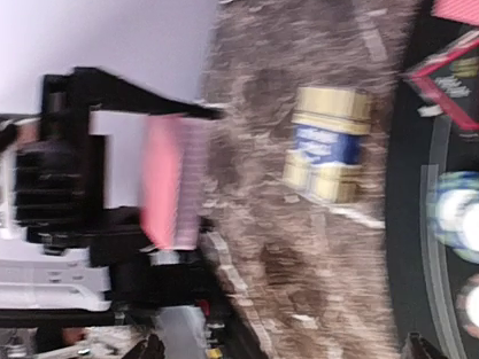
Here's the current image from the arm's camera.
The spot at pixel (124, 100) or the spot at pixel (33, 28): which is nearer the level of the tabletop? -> spot at pixel (124, 100)
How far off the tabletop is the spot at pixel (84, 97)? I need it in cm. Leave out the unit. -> 20.2
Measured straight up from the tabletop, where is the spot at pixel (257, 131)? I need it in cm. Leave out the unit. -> 0.0
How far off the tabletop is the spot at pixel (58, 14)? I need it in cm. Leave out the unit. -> 24.4
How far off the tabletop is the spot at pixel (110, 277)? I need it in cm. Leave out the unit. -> 14.5
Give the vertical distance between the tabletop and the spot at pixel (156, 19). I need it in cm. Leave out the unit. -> 8.8
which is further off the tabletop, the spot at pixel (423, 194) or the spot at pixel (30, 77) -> spot at pixel (30, 77)
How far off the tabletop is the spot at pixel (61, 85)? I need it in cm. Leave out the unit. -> 21.5
